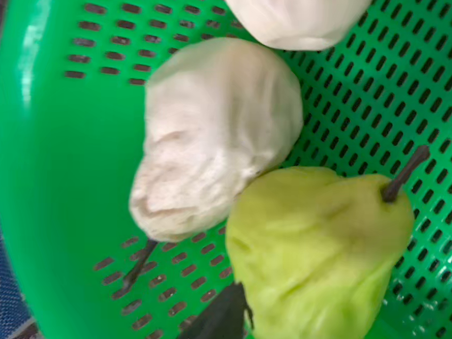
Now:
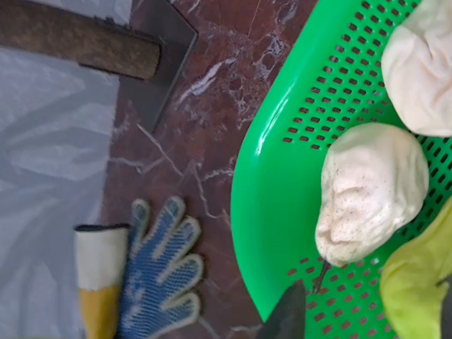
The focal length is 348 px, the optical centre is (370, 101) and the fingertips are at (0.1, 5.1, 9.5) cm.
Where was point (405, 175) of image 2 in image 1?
[252, 109]
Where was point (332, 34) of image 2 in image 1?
out of view
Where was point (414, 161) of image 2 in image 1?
[270, 87]
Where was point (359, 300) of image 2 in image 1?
[216, 281]
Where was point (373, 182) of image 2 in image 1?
[196, 122]
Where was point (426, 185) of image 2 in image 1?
[299, 119]
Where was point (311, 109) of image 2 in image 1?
[106, 24]
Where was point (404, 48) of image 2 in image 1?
out of view
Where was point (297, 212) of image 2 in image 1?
[116, 175]
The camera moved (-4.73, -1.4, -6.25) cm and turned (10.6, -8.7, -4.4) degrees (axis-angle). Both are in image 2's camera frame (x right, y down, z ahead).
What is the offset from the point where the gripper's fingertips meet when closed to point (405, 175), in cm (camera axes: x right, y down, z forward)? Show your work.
Match in image 1: (252, 109)
Lens distortion: small
With the camera's turn undone = (252, 109) rotated by (-10.6, 8.7, 4.4) degrees = (304, 166)
Disparity in x = 304 − 405 = -101 px
Pixels from centre = 304 − 370 = -66 px
Depth = (focal length × move right − pixels from centre × move ahead) / disparity = (348 × (-4.73) − (-66) × (-6.25)) / (-101) = (-1646.04 − 412.5) / (-101) = -2058.54 / (-101) = 20.4 cm
Right of the camera ≈ 2.0 cm
Down from the camera ≈ 4.1 cm
From the fingertips = (right, down, depth) − fingertips = (2.0, 4.1, 20.4) − (0.1, 5.1, 9.5) = (1.9, -1.0, 10.9) cm
Between the fingers? no
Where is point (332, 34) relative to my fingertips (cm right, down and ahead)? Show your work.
Match in image 1: out of view, so can't triangulate
Depth by eye ≈ 20.9 cm
Right of the camera ≈ -2.3 cm
Down from the camera ≈ -3.8 cm
From the fingertips = (right, down, depth) − fingertips = (-2.3, -3.8, 20.9) − (0.1, 5.1, 9.5) = (-2.4, -8.9, 11.4) cm
Between the fingers? no
